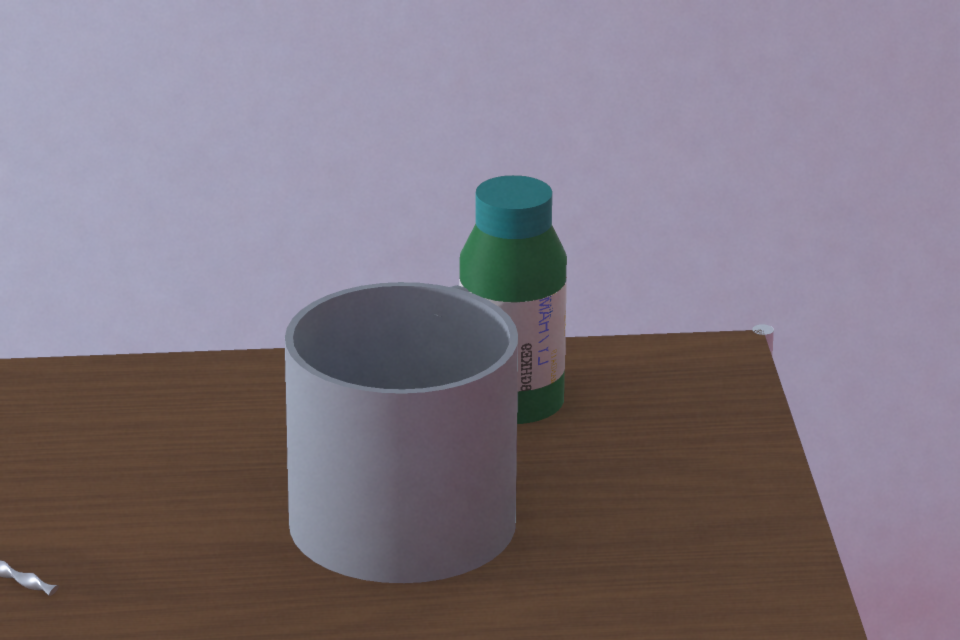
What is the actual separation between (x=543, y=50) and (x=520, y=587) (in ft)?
2.728

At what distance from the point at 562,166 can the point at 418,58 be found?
117 millimetres

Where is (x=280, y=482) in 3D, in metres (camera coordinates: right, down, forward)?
(-0.077, 0.063, 1.375)

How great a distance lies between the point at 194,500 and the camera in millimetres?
1362

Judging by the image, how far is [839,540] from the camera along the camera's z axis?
2.304 metres

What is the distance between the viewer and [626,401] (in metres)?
1.432

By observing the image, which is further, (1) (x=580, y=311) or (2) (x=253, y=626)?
(1) (x=580, y=311)

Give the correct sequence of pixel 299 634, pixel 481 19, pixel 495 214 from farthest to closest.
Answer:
1. pixel 481 19
2. pixel 495 214
3. pixel 299 634

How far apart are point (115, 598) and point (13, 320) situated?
83.5cm

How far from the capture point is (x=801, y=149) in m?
2.163

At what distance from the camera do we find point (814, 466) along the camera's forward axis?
2273mm

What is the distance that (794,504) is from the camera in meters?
1.362

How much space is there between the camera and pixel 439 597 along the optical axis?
1303mm

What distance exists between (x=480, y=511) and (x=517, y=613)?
0.042 meters

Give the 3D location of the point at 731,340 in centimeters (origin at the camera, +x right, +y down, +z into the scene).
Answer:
(10.4, 0.9, 147.8)

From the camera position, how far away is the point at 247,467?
1384mm
